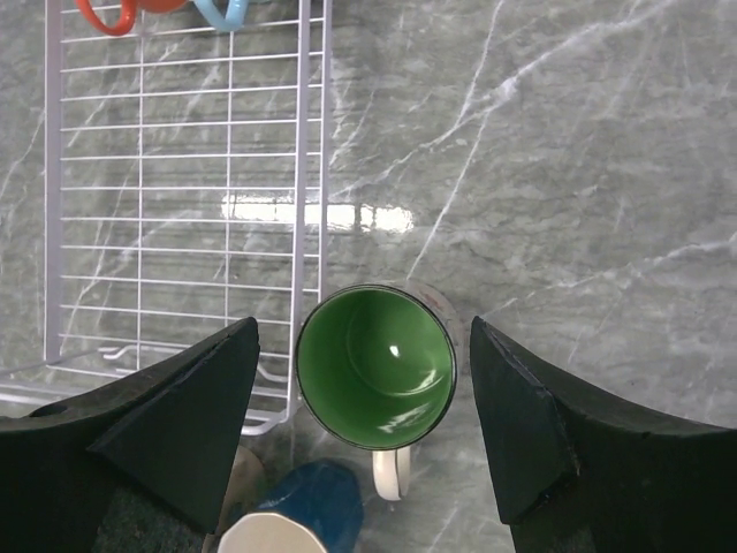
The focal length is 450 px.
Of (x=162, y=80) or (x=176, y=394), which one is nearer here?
(x=176, y=394)

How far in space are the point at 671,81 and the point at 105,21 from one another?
51.3 cm

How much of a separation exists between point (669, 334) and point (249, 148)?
1.247 feet

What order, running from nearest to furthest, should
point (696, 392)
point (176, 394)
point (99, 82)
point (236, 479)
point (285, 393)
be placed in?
point (176, 394), point (696, 392), point (236, 479), point (285, 393), point (99, 82)

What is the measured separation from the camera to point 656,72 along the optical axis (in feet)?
1.10

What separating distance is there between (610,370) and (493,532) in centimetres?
16.3

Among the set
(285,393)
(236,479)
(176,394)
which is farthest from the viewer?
(285,393)

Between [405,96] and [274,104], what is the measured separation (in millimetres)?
119

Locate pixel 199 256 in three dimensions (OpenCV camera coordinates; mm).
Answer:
(-167, -17, 424)

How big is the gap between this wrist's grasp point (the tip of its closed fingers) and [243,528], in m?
0.22

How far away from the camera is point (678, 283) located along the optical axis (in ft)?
1.10

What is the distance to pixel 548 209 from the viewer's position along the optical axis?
35.5cm

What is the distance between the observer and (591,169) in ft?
1.14

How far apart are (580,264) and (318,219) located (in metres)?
0.22

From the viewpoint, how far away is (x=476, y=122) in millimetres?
367

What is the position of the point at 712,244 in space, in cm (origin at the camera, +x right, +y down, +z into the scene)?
(24.7, -2.1, 33.0)

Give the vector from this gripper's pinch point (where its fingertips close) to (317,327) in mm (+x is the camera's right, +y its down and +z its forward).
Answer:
(-33, 16, 139)

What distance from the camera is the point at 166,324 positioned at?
0.43 m

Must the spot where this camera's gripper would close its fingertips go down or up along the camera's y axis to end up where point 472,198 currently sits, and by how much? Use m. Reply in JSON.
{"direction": "up", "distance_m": 0.080}

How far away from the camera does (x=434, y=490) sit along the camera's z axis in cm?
37.7

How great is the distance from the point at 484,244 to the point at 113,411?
323mm

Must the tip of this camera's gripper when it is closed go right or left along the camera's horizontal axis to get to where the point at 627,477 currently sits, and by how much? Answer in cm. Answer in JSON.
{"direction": "right", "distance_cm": 3.6}

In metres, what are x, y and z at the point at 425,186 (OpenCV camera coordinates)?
(0.040, -0.073, 0.376)

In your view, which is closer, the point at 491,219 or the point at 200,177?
the point at 491,219

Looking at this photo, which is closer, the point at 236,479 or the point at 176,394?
the point at 176,394

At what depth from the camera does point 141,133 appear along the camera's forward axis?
0.44 m

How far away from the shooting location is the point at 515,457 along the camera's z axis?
98 mm
